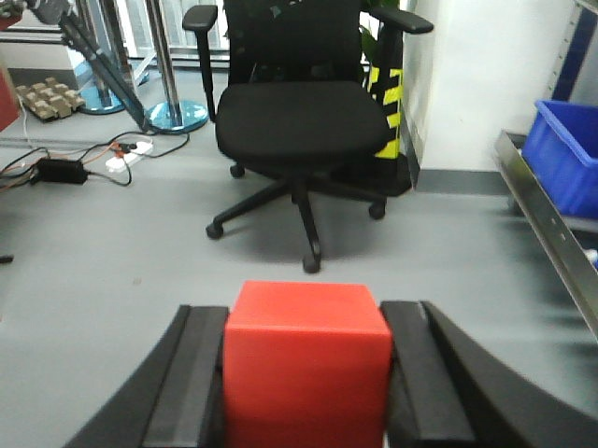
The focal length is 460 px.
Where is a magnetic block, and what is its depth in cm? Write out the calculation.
Pixel: (308, 345)
Edge pixels: (223, 364), (390, 364)
Size in pixels = 390 - 223 = 167 px
True size ≈ 3.3 cm
Depth = focal length × true size / size in pixels = 460 × 3.3 / 167 = 9.1 cm
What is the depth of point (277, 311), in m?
0.10
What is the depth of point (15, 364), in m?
1.19
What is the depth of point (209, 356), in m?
0.09
